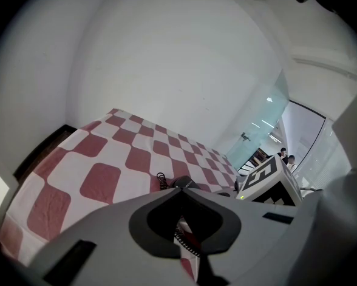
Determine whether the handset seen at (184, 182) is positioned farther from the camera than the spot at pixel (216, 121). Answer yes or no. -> no
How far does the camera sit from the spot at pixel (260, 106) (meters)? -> 1.118 meters
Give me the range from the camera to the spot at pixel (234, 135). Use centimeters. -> 131.9 centimeters
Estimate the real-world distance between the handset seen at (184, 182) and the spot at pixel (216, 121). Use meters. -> 1.173 meters
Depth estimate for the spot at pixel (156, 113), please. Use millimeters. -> 978 millimeters
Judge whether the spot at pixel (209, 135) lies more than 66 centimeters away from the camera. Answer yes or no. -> yes
